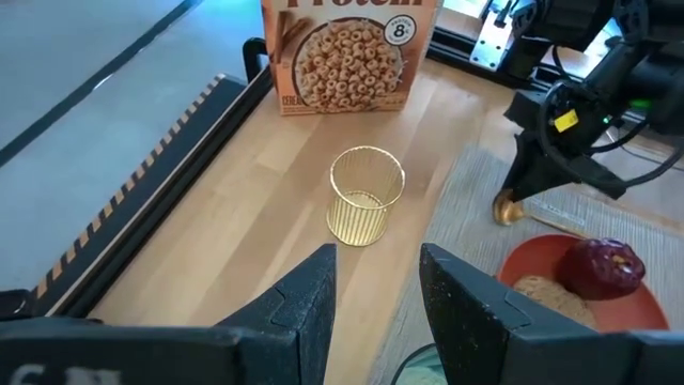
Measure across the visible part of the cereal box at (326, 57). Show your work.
Physical span ≈ 21.4 cm
Opposite edges: (269, 57), (422, 57)
Span in the image = 422 − 269 = 153 px
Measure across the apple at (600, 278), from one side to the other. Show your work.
Physical span ≈ 6.8 cm
Opposite edges: (600, 240), (600, 299)
Span in the image = 299 − 240 = 59 px
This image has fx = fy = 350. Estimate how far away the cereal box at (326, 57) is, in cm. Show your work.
Distance from the camera = focal length × physical span / span in the image = 350 × 21.4 / 153 = 49.0 cm
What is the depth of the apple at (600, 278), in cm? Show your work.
Distance from the camera = focal length × physical span / span in the image = 350 × 6.8 / 59 = 40.3 cm
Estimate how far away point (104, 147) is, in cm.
151.5
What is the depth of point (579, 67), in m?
0.656
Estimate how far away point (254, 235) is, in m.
0.438
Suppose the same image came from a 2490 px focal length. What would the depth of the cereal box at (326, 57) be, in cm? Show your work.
Distance from the camera = focal length × physical span / span in the image = 2490 × 21.4 / 153 = 348.3 cm
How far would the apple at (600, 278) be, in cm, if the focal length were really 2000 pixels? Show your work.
Distance from the camera = focal length × physical span / span in the image = 2000 × 6.8 / 59 = 230.5 cm
